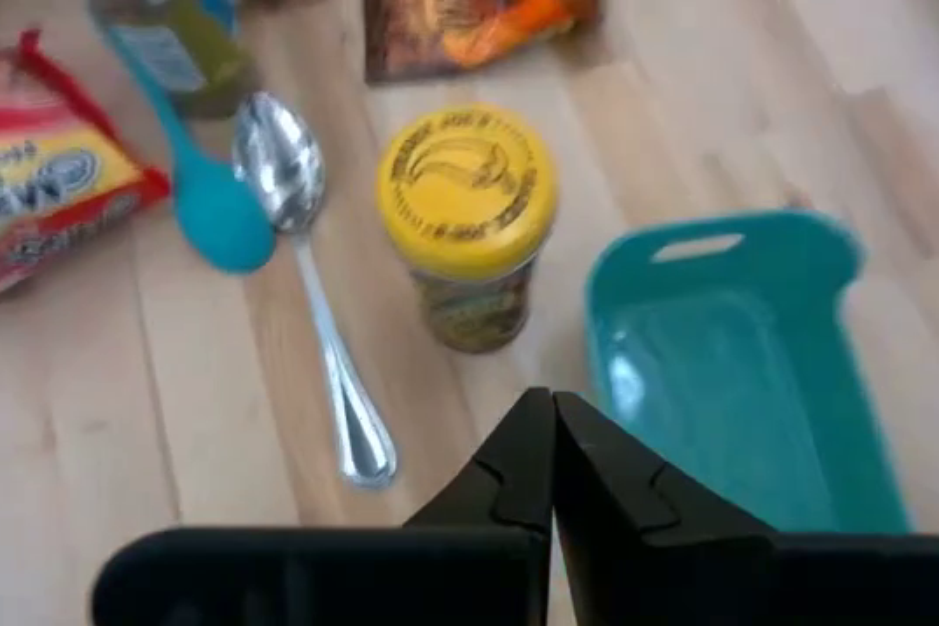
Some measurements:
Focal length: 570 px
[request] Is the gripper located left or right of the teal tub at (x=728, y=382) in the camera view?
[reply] left
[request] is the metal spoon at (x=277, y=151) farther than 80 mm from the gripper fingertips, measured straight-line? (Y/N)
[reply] Y
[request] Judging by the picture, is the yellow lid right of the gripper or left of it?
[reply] left
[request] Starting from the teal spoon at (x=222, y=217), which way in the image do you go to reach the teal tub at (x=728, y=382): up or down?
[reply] down
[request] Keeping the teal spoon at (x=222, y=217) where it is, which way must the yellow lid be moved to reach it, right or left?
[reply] left
